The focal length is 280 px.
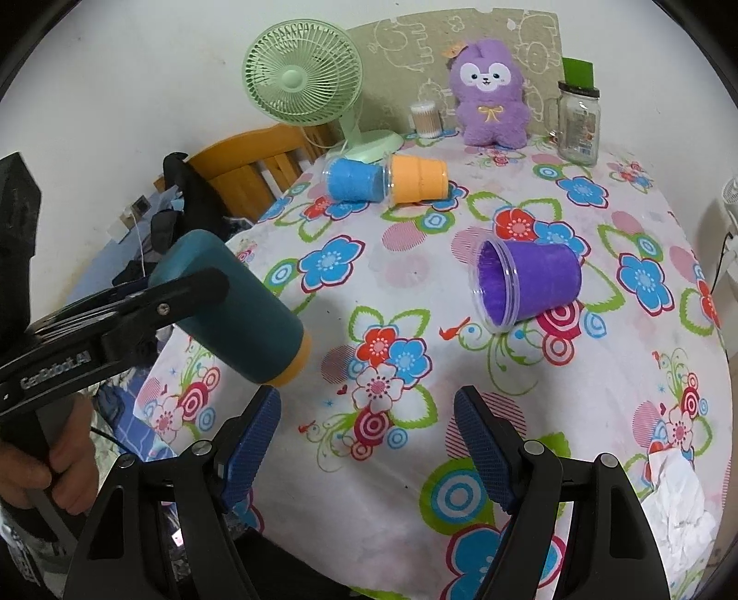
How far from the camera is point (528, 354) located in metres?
0.20

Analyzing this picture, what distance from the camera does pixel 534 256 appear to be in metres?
0.17

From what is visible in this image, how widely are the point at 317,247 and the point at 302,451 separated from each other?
0.26 metres

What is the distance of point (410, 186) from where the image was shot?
321mm

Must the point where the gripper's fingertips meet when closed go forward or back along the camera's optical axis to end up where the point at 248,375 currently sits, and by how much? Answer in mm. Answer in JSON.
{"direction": "forward", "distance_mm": 39}

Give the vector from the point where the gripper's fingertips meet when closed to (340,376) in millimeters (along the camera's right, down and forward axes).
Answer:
(-24, 16, 112)

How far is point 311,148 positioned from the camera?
63.1 centimetres

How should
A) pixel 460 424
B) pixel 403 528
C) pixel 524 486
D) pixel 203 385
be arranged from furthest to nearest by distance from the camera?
1. pixel 203 385
2. pixel 403 528
3. pixel 460 424
4. pixel 524 486

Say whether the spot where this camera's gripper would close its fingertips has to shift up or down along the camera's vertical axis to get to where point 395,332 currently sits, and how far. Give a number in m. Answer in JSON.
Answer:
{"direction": "up", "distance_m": 0.022}

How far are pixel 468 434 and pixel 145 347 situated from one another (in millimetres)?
1095

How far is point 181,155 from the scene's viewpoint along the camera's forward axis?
76.1 centimetres

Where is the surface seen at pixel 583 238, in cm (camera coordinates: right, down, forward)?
(24.4, -8.6, 24.3)

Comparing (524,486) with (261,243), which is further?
(261,243)

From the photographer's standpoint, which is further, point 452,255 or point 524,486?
point 452,255

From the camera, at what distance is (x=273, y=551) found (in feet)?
0.52

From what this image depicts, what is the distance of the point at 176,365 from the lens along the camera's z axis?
12.62 inches

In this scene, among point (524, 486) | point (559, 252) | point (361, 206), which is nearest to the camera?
point (524, 486)

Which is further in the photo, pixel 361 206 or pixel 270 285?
pixel 361 206

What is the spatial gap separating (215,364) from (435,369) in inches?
9.72

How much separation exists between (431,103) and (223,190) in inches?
30.95

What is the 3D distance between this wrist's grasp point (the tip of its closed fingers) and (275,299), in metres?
0.09

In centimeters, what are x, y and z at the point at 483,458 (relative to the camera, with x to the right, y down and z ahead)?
(3.9, 4.8, 8.2)

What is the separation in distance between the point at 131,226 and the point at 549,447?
150.6cm

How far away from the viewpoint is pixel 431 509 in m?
0.16

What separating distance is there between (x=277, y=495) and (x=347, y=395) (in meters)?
0.10

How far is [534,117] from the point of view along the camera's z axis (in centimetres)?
39.5

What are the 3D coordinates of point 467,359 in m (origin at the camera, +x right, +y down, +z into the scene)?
(0.080, 0.035, 0.215)
